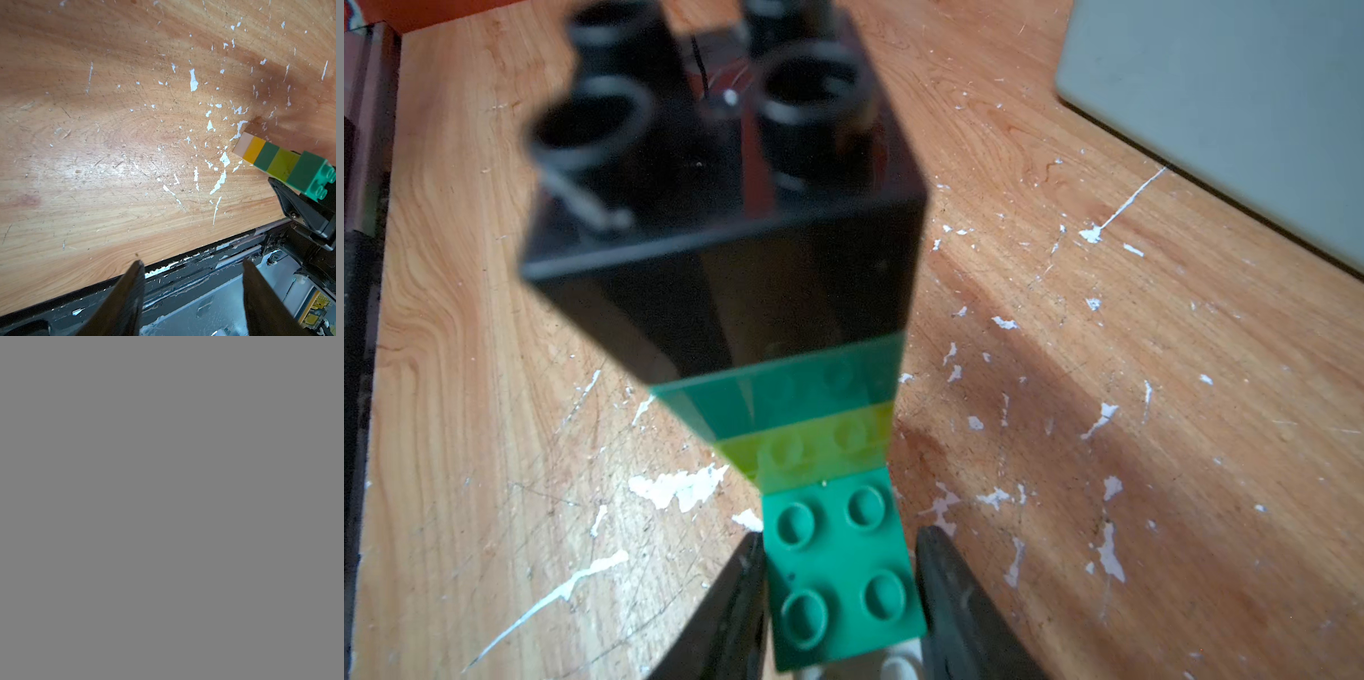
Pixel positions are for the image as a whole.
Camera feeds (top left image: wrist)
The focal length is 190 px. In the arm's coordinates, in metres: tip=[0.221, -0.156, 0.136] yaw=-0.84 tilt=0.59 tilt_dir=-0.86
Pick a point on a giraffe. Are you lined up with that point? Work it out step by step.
Giraffe: at (283, 164)
Where the gripper would land: (122, 168)
Error right in the image ≈ 0.154 m
Error up in the image ≈ -0.011 m, ignoring height (the point only appears above the landing spot because of the viewpoint)
Image right, in the arm's axes = (cos(yaw), sin(yaw)) = (cos(-0.84), sin(-0.84)) = (0.667, -0.745)
Image up, in the arm's axes = (-sin(yaw), cos(yaw)) = (0.745, 0.667)
Move = error right × image right + error up × image up = 0.154 × (0.667, -0.745) + (-0.011) × (0.745, 0.667) = (0.095, -0.122) m
Target = tip + move = (0.221, -0.156) + (0.095, -0.122) = (0.316, -0.278) m
Distance to move = √(0.095² + (-0.122)²) = 0.155 m
Lined up (within 0.02 m)? 0.155 ≥ 0.02, so no
